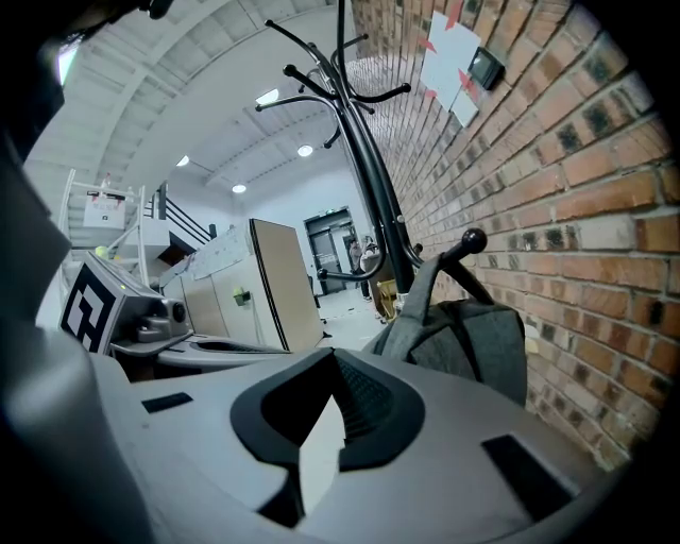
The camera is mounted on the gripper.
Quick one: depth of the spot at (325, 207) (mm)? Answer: 4936 mm.
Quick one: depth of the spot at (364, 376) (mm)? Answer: 76 mm.
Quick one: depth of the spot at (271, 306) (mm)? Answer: 1562 mm.
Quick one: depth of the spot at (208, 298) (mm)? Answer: 1754 mm.
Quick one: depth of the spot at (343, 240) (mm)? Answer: 5132 mm.
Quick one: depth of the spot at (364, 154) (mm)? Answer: 226 mm.
